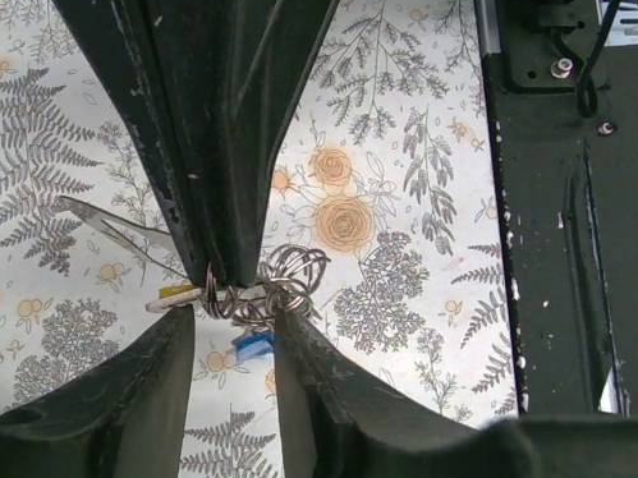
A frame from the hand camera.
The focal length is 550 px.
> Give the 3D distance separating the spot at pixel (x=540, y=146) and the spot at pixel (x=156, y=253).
approx 28.1 centimetres
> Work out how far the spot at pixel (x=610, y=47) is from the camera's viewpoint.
Somewhere near 44.3 centimetres.
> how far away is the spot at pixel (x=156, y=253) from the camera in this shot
Its depth is about 36.3 centimetres.
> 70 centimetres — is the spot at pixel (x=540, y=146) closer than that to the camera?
Yep
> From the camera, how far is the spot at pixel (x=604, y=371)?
About 38.7 centimetres.
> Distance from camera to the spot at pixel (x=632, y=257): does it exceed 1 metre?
Nope
